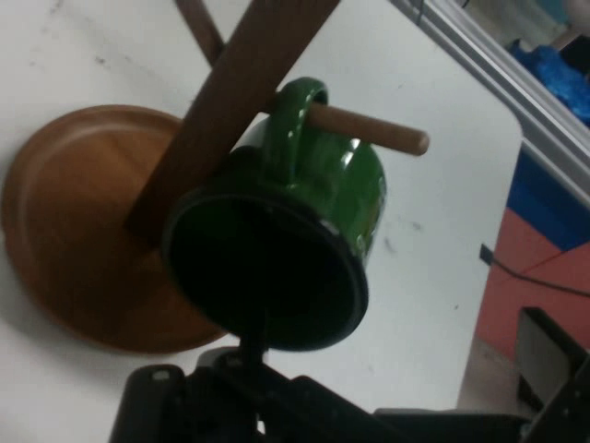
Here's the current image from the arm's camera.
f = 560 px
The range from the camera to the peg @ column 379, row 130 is 20 cm.
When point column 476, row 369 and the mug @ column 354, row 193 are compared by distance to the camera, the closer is the mug @ column 354, row 193.
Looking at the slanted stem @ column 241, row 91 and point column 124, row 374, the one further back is point column 124, row 374.
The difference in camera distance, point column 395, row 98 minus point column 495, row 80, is -25 cm.
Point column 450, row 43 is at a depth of 76 cm.
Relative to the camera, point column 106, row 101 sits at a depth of 36 cm.
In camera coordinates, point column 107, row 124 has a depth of 34 cm.
